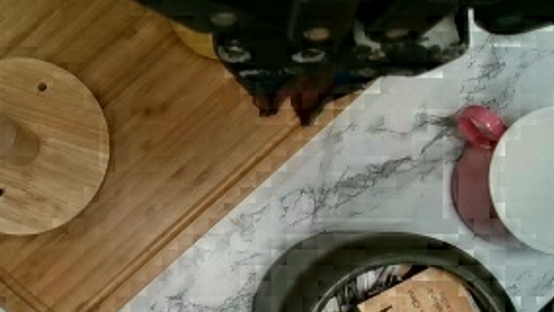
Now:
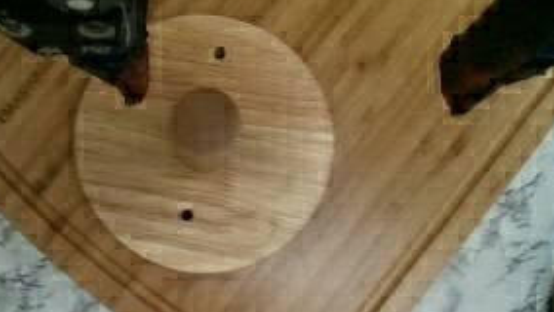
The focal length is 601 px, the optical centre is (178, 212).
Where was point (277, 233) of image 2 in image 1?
[59, 215]
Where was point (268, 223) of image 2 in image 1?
[53, 207]
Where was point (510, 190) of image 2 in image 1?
[242, 213]
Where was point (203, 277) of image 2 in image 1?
[12, 238]
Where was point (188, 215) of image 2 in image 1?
[0, 192]
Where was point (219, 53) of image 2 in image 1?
[42, 87]
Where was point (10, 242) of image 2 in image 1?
out of view
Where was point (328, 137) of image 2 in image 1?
[105, 156]
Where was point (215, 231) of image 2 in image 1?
[17, 206]
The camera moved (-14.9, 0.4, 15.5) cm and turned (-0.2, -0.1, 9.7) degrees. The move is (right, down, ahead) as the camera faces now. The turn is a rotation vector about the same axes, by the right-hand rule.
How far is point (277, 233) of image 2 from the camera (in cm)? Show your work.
Same point in image 1: (59, 215)
Lens distortion: small
Corrected for the turn = (59, 215) rotated by (0.2, 0.1, -9.7) degrees = (62, 233)
Disparity in x = 62 - 277 = -215 px
Pixels from centre = 62 - 178 = -116 px
Depth = (focal length * move right - pixels from centre * move ahead) / disparity = (601 * (-14.9) - (-116) * 15.5) / (-215) = (-8954.9 - (-1798)) / (-215) = -7156.9 / (-215) = 33.3 cm
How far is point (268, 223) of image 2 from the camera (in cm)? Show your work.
Same point in image 1: (53, 207)
Lens distortion: small
Corrected for the turn = (53, 207) rotated by (0.2, 0.1, -9.7) degrees = (55, 226)
Disparity in x = 55 - 268 = -213 px
Pixels from centre = 55 - 178 = -123 px
Depth = (focal length * move right - pixels from centre * move ahead) / disparity = (601 * (-14.9) - (-123) * 15.5) / (-213) = (-8954.9 - (-1906.5)) / (-213) = -7048.4 / (-213) = 33.1 cm
